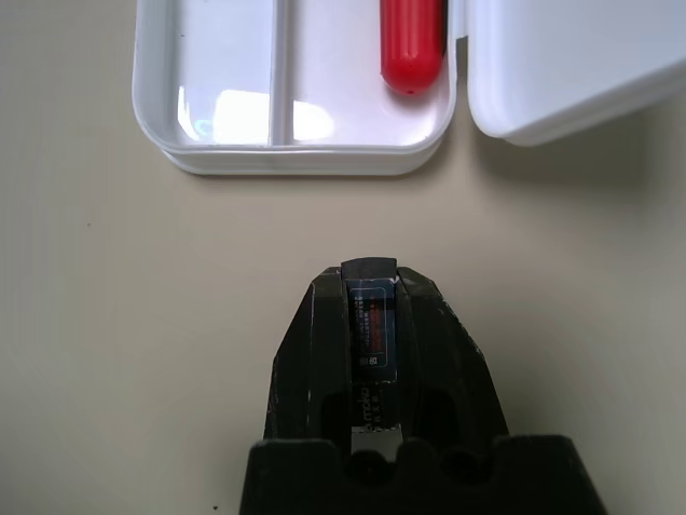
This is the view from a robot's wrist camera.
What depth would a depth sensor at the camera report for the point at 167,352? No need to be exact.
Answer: 12 centimetres
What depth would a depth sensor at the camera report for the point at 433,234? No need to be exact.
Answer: 12 centimetres
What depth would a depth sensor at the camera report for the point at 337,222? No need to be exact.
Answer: 13 centimetres
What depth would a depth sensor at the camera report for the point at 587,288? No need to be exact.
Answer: 12 centimetres
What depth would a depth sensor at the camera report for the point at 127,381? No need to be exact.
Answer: 12 centimetres
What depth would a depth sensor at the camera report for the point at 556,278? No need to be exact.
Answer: 12 centimetres
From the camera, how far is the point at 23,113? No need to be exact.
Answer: 13 centimetres
